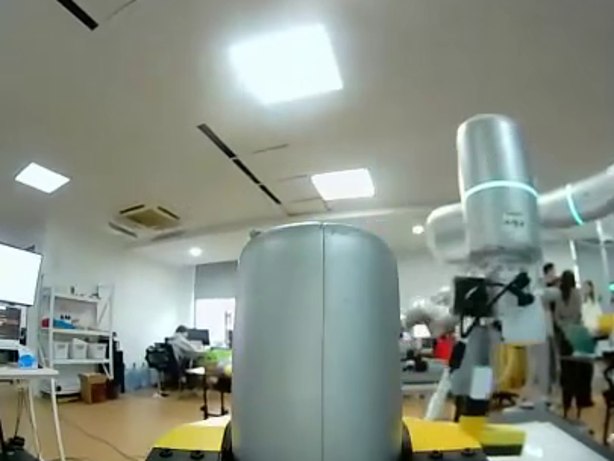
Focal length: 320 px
How far into the scene is the point at <414, 196>, counting from the camera?

about 12ft

